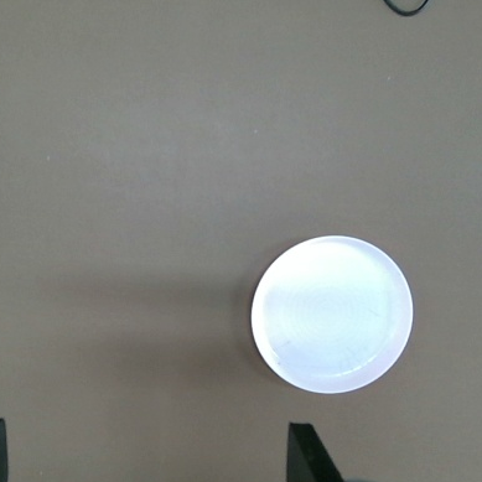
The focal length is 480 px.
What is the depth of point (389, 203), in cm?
55.2
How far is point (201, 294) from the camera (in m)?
0.568
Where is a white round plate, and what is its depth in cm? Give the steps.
Position in the image: (332, 310)
Edge pixels: (252, 315), (411, 315)
Span in pixels = 411 - 252 = 159 px
True span ≈ 18.5 cm
Depth = focal length × true span / span in pixels = 480 × 18.5 / 159 = 55.8 cm
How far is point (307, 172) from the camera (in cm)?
55.0
